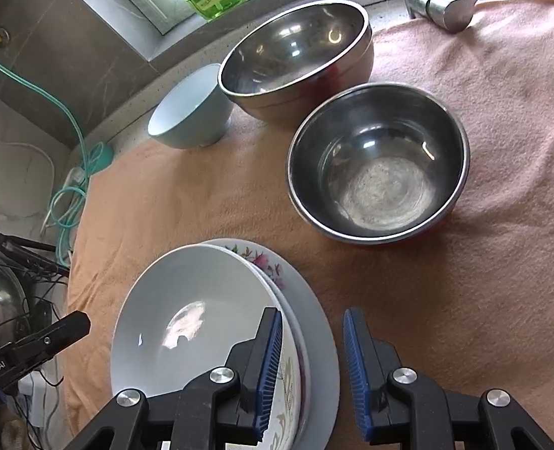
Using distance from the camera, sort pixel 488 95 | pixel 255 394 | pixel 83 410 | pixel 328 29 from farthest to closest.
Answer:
pixel 83 410, pixel 328 29, pixel 488 95, pixel 255 394

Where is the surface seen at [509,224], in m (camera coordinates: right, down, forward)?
(0.151, -0.002, 0.162)

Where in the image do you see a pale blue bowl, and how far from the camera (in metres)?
[188,118], 0.285 metres

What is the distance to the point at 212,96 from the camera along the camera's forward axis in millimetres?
285

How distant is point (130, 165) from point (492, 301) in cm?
48.4

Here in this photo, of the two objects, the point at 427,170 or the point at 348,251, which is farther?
the point at 348,251

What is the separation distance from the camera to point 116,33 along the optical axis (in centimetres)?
42.4

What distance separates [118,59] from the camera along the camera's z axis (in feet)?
1.557

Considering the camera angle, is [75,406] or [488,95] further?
[75,406]

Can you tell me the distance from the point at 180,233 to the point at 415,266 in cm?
22.6

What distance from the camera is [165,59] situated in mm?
495

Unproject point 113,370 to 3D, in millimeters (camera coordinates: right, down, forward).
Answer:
(-143, 121, 218)

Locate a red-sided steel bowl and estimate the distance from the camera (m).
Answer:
(379, 168), 0.207 m

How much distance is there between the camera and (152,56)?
19.63 inches

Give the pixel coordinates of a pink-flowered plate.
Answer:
(266, 261)

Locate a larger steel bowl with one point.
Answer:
(294,43)

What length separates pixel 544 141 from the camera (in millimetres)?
164

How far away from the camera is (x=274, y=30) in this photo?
0.923 feet

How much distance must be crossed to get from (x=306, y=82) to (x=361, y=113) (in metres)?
0.045

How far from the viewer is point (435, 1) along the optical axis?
0.745 feet

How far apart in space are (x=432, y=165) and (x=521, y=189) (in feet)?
0.227
